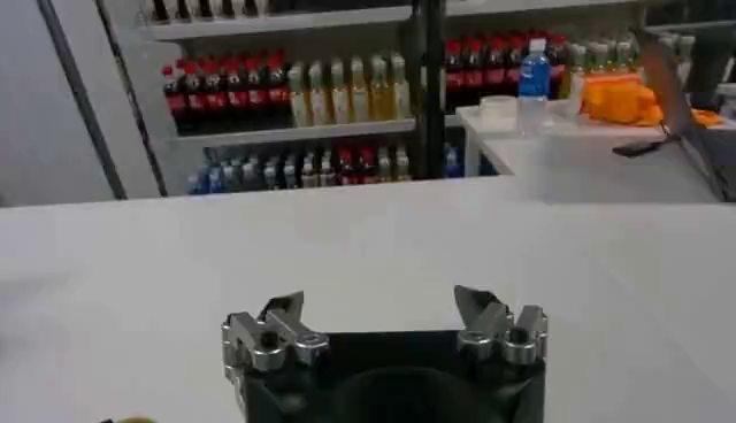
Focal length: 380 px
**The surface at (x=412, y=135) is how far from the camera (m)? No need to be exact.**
1.52 m.

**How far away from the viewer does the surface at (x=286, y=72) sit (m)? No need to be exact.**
1.31 m.

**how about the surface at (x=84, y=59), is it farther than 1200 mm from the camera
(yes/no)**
Yes.

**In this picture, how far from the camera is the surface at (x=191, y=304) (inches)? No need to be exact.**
17 in.

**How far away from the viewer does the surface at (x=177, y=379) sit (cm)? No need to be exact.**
33 cm.

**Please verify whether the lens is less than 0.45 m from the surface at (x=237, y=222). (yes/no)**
No.

